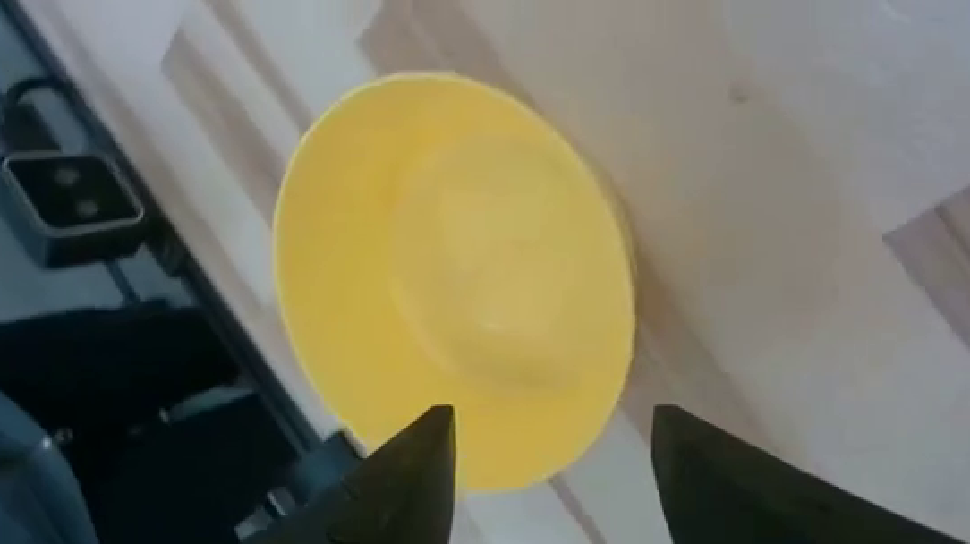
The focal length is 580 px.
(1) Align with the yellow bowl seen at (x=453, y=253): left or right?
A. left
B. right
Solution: A
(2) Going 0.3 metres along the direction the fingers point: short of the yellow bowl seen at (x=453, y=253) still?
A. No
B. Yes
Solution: A
